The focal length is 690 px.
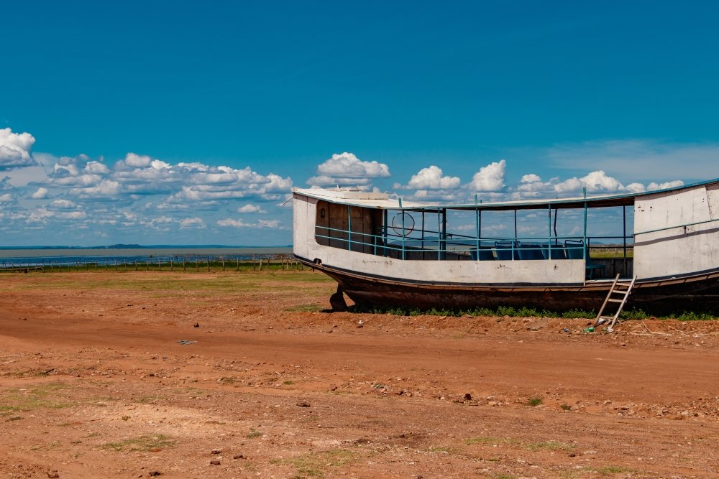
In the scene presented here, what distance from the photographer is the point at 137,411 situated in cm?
992

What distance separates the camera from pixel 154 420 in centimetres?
941

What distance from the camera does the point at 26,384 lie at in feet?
40.8

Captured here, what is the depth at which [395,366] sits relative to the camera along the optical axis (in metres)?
13.7

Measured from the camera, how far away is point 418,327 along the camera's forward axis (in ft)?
63.6

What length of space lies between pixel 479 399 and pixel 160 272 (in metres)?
53.1

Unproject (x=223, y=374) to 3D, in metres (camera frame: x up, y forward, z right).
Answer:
(-2.64, 13.52, -2.65)

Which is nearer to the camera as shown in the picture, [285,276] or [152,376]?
[152,376]

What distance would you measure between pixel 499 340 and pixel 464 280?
10.5 ft

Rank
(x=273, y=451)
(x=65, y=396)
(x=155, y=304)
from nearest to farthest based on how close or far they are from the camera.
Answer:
1. (x=273, y=451)
2. (x=65, y=396)
3. (x=155, y=304)

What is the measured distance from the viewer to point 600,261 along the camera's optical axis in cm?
2105

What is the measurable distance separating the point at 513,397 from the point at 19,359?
1093cm

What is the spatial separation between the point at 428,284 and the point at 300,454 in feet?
42.2

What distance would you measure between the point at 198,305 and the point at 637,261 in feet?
56.0

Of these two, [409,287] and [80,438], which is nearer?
[80,438]

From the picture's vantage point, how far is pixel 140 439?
27.5 feet

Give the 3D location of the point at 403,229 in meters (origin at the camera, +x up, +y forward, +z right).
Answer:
(0.30, 20.88, 1.34)

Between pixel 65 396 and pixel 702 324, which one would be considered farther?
pixel 702 324

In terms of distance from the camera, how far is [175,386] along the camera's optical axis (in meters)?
12.3

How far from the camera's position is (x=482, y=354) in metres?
14.9

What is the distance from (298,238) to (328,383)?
10701mm

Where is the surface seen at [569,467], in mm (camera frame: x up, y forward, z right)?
(-2345, 7086, 2149)

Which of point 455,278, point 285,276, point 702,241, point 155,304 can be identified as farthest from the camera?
point 285,276
